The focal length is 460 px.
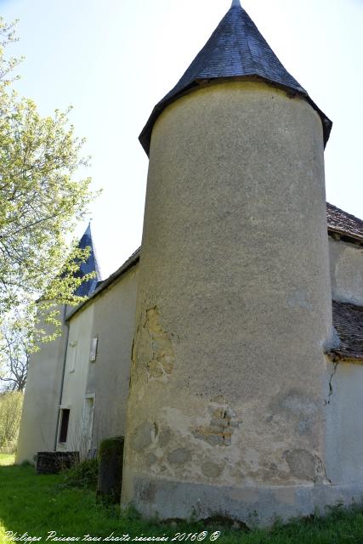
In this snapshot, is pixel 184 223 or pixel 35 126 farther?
pixel 35 126

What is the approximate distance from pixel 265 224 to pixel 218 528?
4372mm

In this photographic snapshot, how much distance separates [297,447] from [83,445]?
8.68 metres

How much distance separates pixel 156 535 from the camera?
6.05m

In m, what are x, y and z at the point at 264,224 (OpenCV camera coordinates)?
(1.32, -0.75, 7.32)

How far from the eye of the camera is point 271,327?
681cm

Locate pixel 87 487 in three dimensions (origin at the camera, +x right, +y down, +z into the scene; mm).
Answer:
(-1959, 4473, 9594)

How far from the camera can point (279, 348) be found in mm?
6738

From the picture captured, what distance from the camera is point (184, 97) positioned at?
851 centimetres

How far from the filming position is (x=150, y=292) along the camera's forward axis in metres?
7.89

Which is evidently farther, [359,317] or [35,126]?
[35,126]

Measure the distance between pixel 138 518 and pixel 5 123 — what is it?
9.99 m

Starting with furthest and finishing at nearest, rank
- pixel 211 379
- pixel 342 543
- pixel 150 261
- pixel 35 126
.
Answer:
1. pixel 35 126
2. pixel 150 261
3. pixel 211 379
4. pixel 342 543

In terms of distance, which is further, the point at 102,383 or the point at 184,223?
the point at 102,383

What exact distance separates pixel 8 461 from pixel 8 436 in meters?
7.25

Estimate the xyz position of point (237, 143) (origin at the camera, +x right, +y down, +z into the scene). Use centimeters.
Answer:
(94, -215, 771)

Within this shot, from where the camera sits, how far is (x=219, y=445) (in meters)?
6.34

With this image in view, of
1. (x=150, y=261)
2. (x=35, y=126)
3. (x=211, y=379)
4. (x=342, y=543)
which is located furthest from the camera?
(x=35, y=126)

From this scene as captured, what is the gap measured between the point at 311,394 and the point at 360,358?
117 centimetres

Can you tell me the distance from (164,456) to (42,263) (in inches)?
295

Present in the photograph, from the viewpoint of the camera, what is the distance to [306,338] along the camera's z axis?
6.98 metres

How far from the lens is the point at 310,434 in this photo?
6559 mm

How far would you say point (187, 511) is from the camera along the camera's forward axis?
20.4ft
